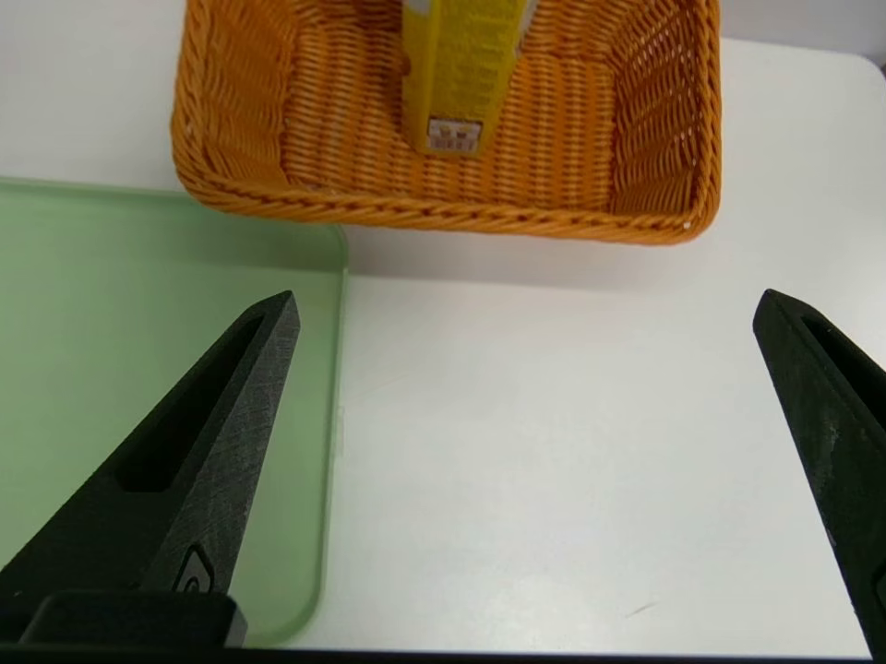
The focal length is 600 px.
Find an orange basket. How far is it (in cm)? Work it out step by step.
Location: (449, 207)
Endpoints: (172, 122), (720, 122)
Size in the image = 720 - 172 = 548 px
Real size ≈ 29.8 cm
Distance = focal length · real size / size in the image = 600 · 29.8 / 548 = 32.6 cm
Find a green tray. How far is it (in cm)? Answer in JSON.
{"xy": [63, 369], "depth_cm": 35.9}
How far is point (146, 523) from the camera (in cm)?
6.7
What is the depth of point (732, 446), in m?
0.41
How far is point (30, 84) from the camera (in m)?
0.39
